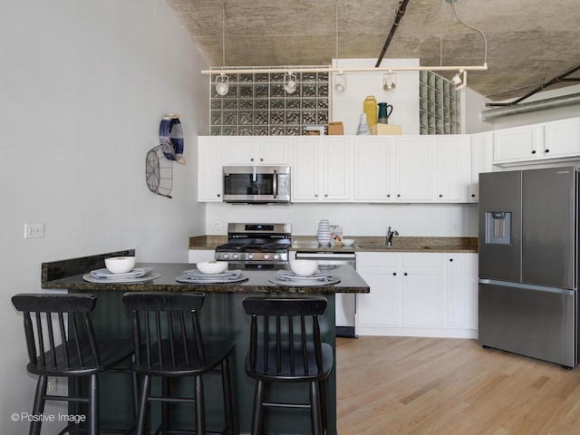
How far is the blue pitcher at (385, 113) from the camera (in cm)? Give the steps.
Edge pixels: (385, 102), (385, 124)
Physical span: about 25.0 cm
Span in pixels = 124 - 102 = 22 px
Focal length: about 350 px
Depth = focal length * physical span / span in pixels = 350 * 25.0 / 22 = 397.7 cm
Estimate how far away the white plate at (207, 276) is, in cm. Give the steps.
Edge pixels: (182, 273), (241, 275)
Physical span: about 31.1 cm
Span in pixels = sqrt((241 - 182)^2 + (275 - 273)^2) = 59 px
Depth = focal length * physical span / span in pixels = 350 * 31.1 / 59 = 184.5 cm
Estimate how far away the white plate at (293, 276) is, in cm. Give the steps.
Edge pixels: (276, 275), (334, 275)
Physical span: about 29.6 cm
Span in pixels = 334 - 276 = 58 px
Depth = focal length * physical span / span in pixels = 350 * 29.6 / 58 = 178.6 cm
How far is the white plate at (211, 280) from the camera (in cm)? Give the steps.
Edge pixels: (175, 280), (248, 279)
Physical span: about 36.5 cm
Span in pixels = sqrt((248 - 175)^2 + (280 - 279)^2) = 73 px
Depth = focal length * physical span / span in pixels = 350 * 36.5 / 73 = 175.0 cm
